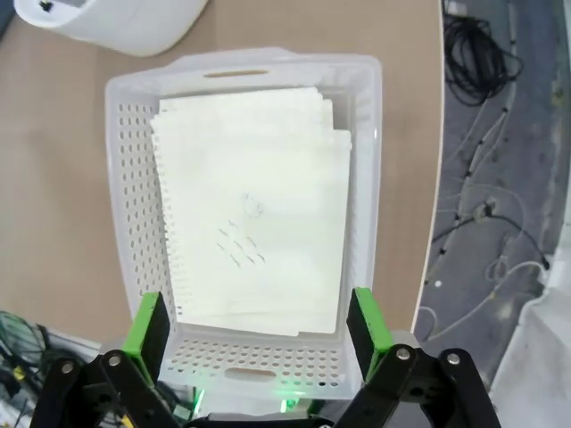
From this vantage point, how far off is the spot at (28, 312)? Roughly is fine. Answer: The camera is 0.39 m from the spot at (28, 312).
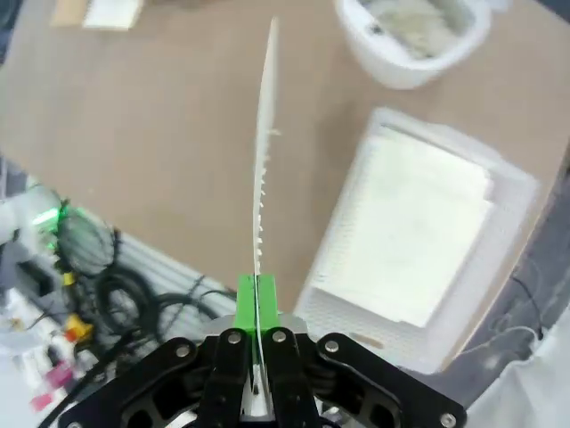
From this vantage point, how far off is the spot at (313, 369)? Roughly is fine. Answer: The camera is 0.10 m from the spot at (313, 369).
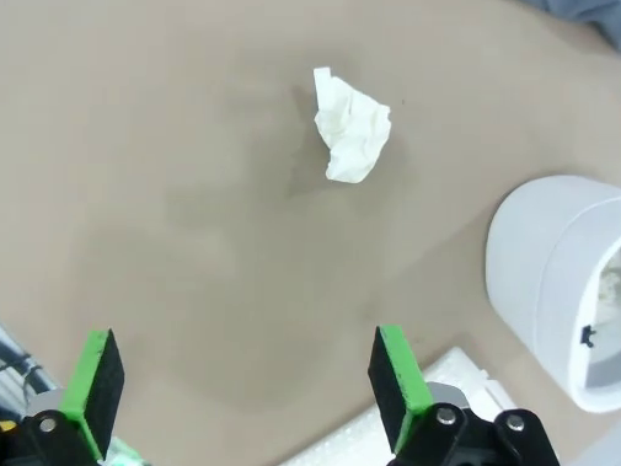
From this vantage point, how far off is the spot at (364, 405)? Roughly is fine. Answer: The camera is 0.38 m from the spot at (364, 405).
